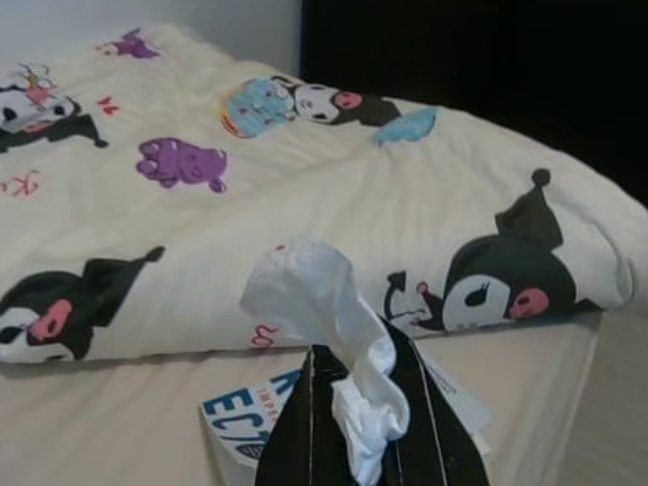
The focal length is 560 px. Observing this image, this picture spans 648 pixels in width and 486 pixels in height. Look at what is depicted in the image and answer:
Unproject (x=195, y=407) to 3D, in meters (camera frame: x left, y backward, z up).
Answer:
(0.112, -0.486, -0.144)

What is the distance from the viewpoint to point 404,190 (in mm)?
572

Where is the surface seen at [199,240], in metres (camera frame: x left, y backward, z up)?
(0.112, -0.503, 0.002)

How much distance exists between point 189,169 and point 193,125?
130 mm

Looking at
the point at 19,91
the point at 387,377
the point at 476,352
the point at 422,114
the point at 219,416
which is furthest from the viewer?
the point at 19,91

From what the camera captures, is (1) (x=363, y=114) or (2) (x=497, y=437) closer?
(2) (x=497, y=437)

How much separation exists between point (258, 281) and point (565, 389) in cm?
51.2

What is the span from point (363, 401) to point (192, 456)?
41.2cm

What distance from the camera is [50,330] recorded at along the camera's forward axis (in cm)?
47.1

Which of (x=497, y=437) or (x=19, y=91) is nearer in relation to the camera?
(x=497, y=437)

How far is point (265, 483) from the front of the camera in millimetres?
75

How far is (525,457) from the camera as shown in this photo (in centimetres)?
45.8

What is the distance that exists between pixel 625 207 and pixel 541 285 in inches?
4.86

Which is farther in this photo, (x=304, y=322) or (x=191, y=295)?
(x=191, y=295)

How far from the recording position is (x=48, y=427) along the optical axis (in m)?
0.467

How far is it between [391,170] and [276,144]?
21.2 centimetres

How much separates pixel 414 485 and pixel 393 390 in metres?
0.013

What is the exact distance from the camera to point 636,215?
1.803ft

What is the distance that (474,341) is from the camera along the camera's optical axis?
1.793 ft

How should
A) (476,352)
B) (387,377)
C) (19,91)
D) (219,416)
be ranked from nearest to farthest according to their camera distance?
1. (387,377)
2. (219,416)
3. (476,352)
4. (19,91)

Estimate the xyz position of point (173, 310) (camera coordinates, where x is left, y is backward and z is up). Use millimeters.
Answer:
(131, -488, -59)

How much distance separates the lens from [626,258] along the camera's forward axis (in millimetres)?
535

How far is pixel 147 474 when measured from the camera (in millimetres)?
434
